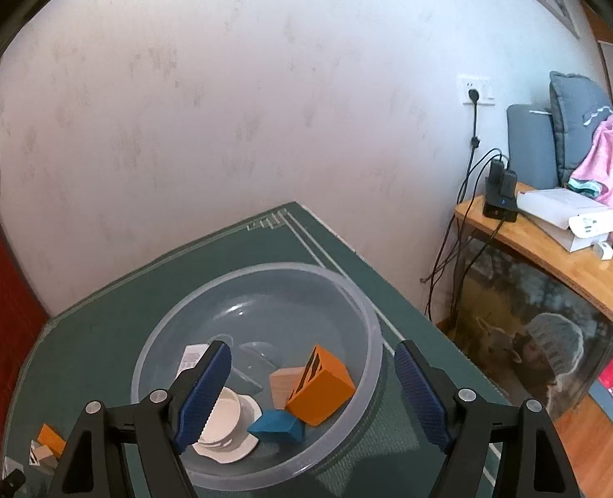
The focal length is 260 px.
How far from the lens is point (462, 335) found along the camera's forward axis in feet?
2.275

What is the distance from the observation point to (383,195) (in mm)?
579

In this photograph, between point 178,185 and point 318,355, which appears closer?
point 318,355

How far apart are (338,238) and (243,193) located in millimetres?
247

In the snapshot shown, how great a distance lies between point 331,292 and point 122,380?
0.259 m

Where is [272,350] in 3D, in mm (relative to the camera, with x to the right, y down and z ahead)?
(-30, 89, 211)

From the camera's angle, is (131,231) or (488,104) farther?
(488,104)

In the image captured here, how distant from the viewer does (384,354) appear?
181 mm

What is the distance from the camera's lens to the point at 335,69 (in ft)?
1.431

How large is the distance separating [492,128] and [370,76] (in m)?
0.440

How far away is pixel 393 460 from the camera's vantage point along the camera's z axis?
0.109 m

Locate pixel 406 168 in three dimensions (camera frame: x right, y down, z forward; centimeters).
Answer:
(23.7, -19.8, 56.4)

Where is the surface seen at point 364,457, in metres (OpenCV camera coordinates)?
(0.035, 0.128, 0.117)

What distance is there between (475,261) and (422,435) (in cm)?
59.7

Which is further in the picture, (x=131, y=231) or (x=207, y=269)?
(x=131, y=231)

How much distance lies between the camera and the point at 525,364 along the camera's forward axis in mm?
440

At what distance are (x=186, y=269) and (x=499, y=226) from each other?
612 mm

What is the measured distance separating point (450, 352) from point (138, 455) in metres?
0.281

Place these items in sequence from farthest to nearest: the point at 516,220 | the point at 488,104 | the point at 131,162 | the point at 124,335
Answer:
the point at 488,104 → the point at 516,220 → the point at 131,162 → the point at 124,335

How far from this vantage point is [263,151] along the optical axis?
477mm

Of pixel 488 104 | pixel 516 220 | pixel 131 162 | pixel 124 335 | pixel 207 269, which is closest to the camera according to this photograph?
pixel 124 335

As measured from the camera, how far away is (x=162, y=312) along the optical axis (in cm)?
30.4

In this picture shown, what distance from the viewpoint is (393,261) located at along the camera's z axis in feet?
2.171
